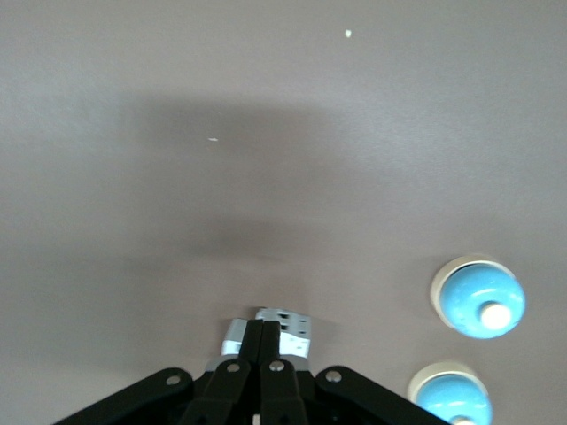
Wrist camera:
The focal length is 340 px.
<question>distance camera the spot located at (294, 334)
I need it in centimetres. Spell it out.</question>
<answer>Twenty-seven centimetres.</answer>
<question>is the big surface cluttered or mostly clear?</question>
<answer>mostly clear</answer>
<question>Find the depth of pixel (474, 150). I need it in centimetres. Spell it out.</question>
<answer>Twenty-six centimetres.</answer>
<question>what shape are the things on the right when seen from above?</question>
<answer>They look round, with a circular rim and a knob in the middle.</answer>
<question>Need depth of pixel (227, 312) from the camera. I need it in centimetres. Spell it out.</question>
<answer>Thirty-one centimetres.</answer>
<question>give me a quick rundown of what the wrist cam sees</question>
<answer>A mostly bare grey surface with a couple of tiny white specks on it. Two blue domed objects with white knobs and cream rims sit on the right, the lower one cut off by the frame. The black gripper comes in from the bottom, with a small light grey or silver piece with holes at its tip.</answer>
